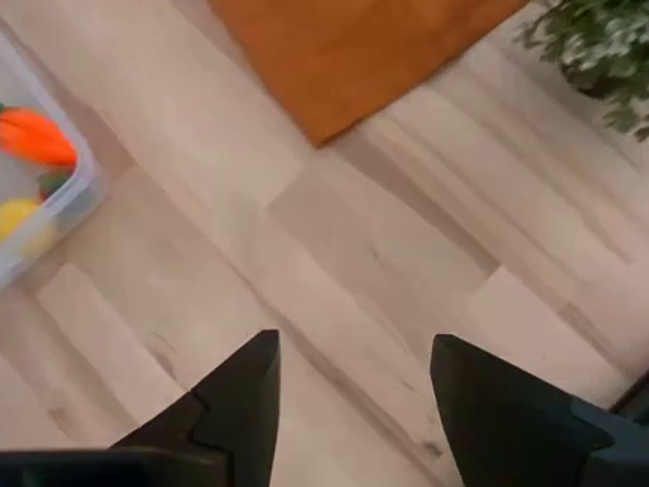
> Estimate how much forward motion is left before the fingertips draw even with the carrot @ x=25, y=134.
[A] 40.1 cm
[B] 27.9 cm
[B]
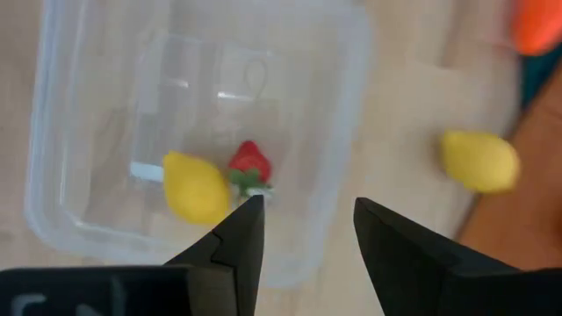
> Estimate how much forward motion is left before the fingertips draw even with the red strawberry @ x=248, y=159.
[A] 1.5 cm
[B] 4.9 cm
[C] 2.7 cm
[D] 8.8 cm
[D]
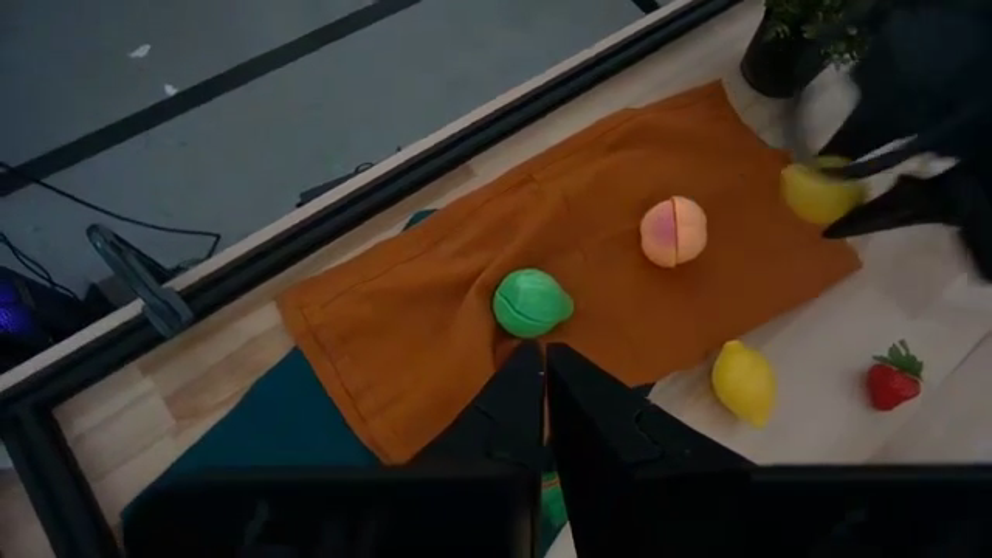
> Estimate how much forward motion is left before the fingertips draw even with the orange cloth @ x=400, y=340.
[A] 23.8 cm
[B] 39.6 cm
[A]
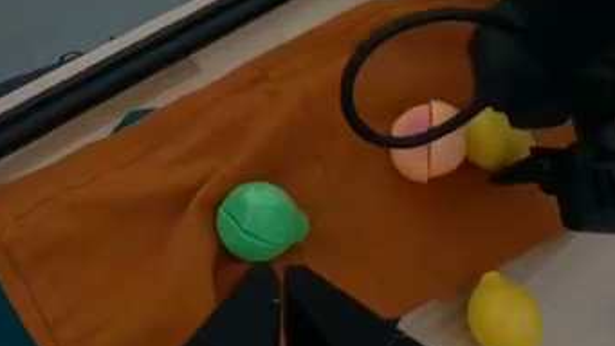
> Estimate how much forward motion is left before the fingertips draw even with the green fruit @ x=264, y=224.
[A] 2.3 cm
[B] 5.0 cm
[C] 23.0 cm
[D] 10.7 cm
[C]
